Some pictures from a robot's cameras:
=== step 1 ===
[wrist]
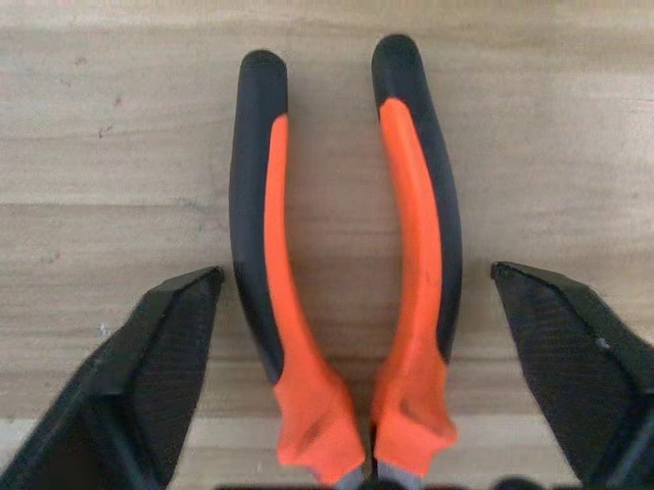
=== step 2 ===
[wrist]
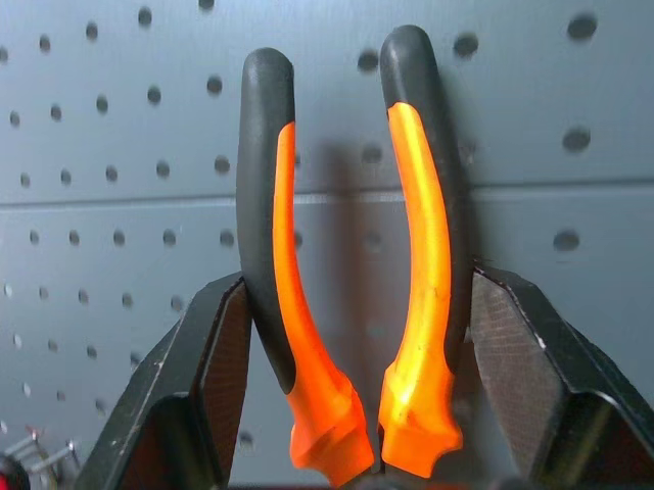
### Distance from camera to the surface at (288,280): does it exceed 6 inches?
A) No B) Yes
A) No

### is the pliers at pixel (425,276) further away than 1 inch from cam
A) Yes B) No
A) Yes

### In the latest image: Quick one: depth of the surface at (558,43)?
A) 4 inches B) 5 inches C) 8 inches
A) 4 inches

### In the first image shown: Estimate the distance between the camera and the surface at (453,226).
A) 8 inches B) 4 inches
B) 4 inches

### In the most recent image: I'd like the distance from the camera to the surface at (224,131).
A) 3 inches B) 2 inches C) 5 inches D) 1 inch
C) 5 inches

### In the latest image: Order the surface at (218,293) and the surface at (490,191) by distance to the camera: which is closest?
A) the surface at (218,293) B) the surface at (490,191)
A) the surface at (218,293)

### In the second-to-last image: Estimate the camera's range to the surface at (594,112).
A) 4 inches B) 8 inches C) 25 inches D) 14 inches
A) 4 inches

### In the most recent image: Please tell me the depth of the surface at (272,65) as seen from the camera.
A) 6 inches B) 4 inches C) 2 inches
B) 4 inches

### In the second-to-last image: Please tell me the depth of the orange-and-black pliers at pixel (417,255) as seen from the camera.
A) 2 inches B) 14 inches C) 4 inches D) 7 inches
C) 4 inches

